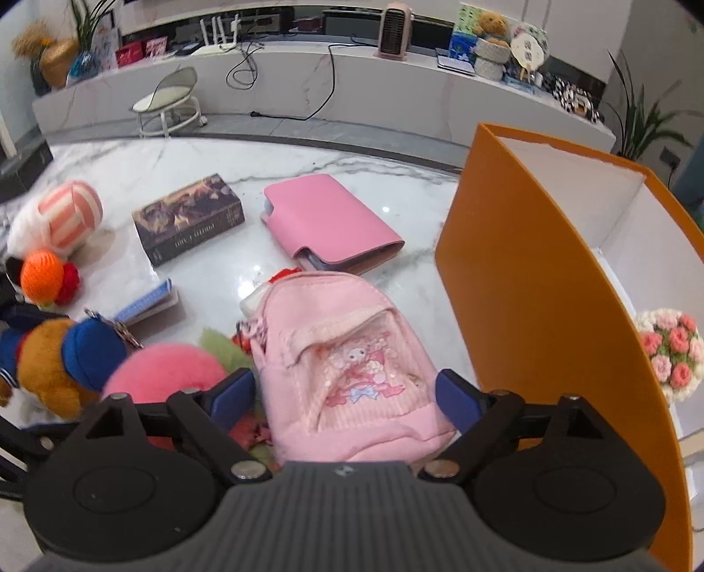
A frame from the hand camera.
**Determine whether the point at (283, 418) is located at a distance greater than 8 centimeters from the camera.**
yes

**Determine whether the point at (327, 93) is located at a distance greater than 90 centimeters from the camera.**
yes

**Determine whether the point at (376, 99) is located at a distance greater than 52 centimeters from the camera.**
yes

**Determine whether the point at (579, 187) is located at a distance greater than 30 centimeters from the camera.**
no

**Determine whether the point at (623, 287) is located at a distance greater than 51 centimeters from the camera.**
no

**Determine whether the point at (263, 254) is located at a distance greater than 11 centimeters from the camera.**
yes

